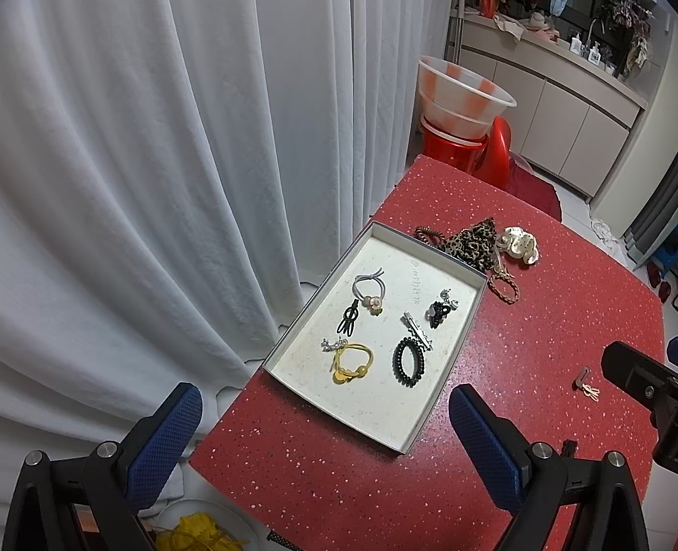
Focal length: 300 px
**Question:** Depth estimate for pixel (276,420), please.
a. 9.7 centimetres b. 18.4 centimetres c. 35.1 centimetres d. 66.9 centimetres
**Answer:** c

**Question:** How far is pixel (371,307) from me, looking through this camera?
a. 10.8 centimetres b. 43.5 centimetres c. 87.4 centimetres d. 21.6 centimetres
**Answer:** b

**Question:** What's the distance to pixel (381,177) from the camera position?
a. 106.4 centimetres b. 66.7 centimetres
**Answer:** a

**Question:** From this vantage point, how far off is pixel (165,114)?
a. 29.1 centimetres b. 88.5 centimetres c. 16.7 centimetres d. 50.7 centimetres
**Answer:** a

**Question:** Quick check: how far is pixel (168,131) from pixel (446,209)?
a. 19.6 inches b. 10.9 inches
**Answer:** a

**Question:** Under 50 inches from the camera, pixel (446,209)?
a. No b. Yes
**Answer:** b

